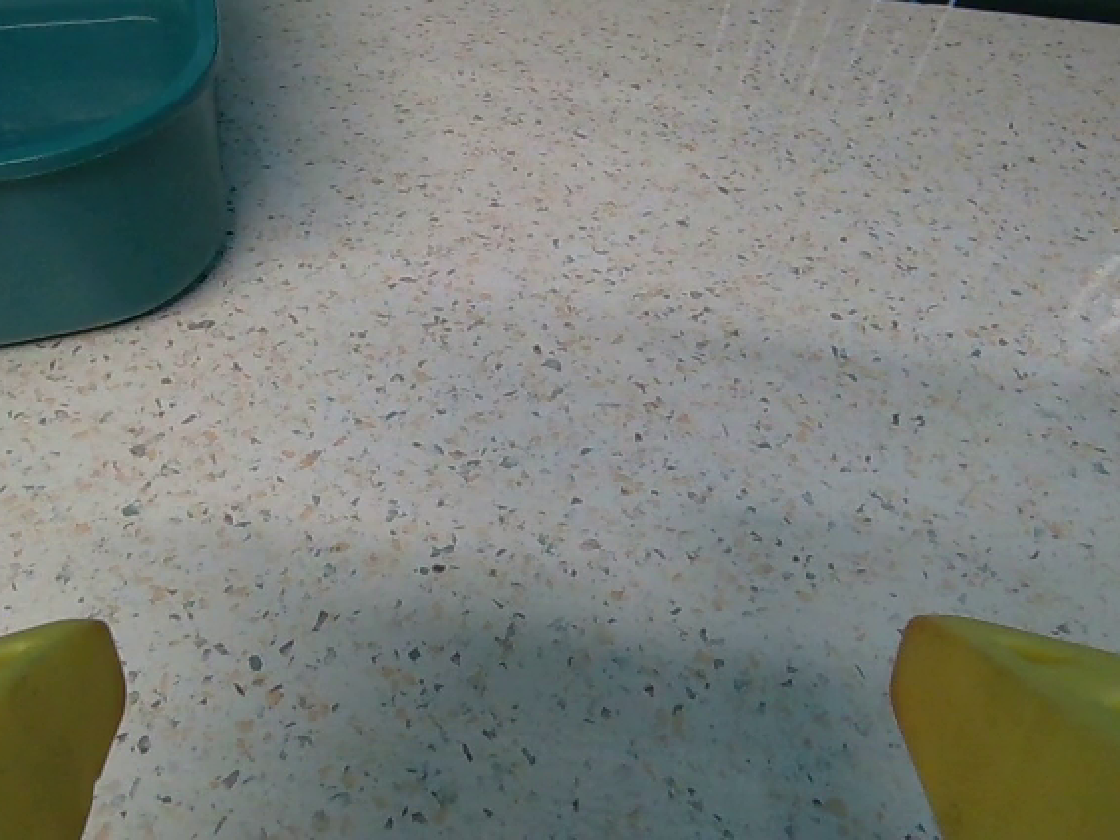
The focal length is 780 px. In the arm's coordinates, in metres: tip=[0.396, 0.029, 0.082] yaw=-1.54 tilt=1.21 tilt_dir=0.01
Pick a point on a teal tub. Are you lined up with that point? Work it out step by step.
Teal tub: pixel (42, 194)
Going straight down, the gripper lands at: (483, 814)
Gap right in the image ~ -0.101 m
Gap up in the image ~ 0.107 m
Image right, in the arm's axes = (cos(yaw), sin(yaw)) = (cos(-1.54), sin(-1.54)) = (0.031, -1.000)
Image up, in the arm's axes = (-sin(yaw), cos(yaw)) = (1.000, 0.031)
Move = gap right * image right + gap up * image up = -0.101 * (0.031, -1.000) + 0.107 * (1.000, 0.031) = (0.104, 0.104) m
Target = tip + move = (0.396, 0.029) + (0.104, 0.104) = (0.500, 0.133) m
Distance to move = sqrt(0.104**2 + 0.104**2) = 0.147 m
Lined up (within 0.02 m)? 0.147 >= 0.02, so no
